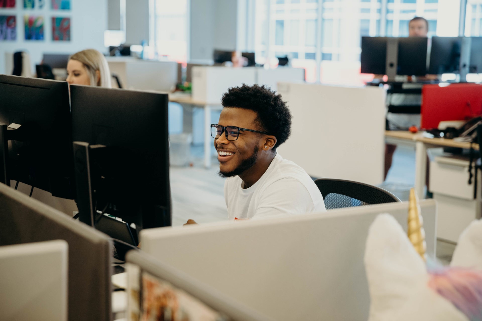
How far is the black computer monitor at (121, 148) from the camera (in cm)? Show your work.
Edge pixels: (132, 90), (137, 230)
Physical size ≈ 33.1 cm
Apparent size = √((137 - 132)² + (230 - 90)²) = 140 px
Focal length ≈ 530 px
Depth = focal length × physical size / apparent size = 530 × 33.1 / 140 = 125.3 cm
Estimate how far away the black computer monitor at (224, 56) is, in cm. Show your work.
Edge pixels: (213, 52), (233, 52)
Physical size ≈ 27.0 cm
Apparent size = 233 - 213 = 20 px
Depth = focal length × physical size / apparent size = 530 × 27.0 / 20 = 715.5 cm
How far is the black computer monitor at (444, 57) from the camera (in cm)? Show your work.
Edge pixels: (441, 36), (441, 74)
Physical size ≈ 32.4 cm
Apparent size = 74 - 36 = 38 px
Depth = focal length × physical size / apparent size = 530 × 32.4 / 38 = 451.9 cm
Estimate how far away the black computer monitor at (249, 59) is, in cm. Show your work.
Edge pixels: (248, 52), (248, 66)
Physical size ≈ 18.3 cm
Apparent size = 66 - 52 = 14 px
Depth = focal length × physical size / apparent size = 530 × 18.3 / 14 = 692.8 cm
